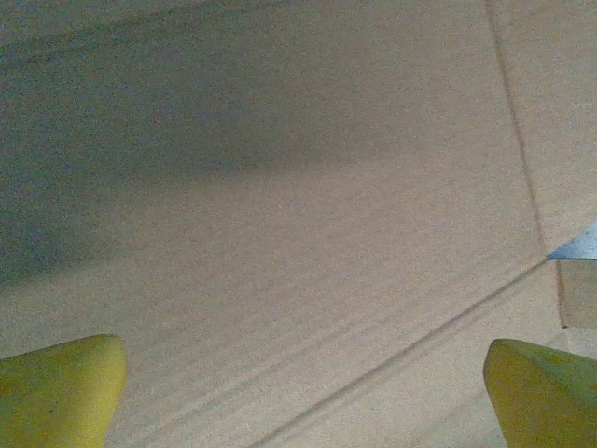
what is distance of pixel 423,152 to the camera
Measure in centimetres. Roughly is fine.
17cm
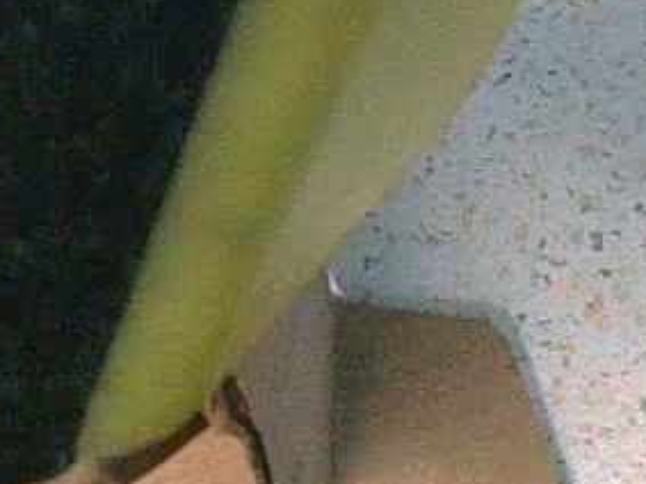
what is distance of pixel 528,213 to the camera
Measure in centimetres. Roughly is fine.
22cm
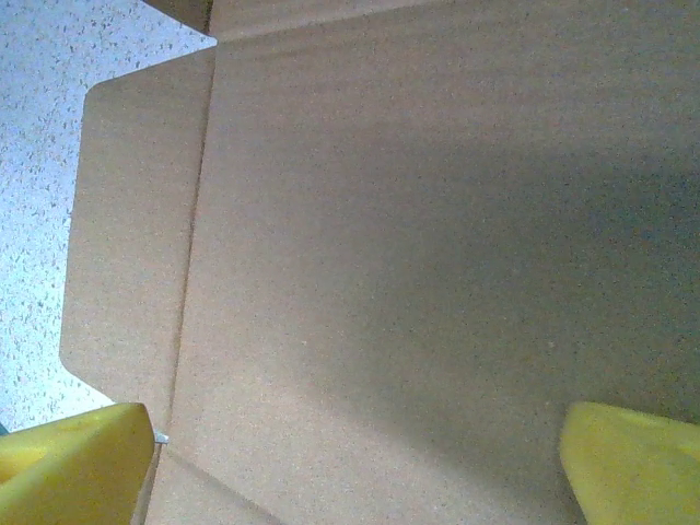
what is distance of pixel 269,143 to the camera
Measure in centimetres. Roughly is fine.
14cm
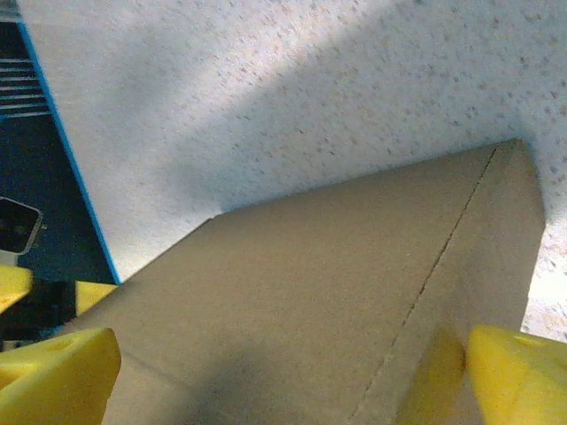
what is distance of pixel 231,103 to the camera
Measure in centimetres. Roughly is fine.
31cm
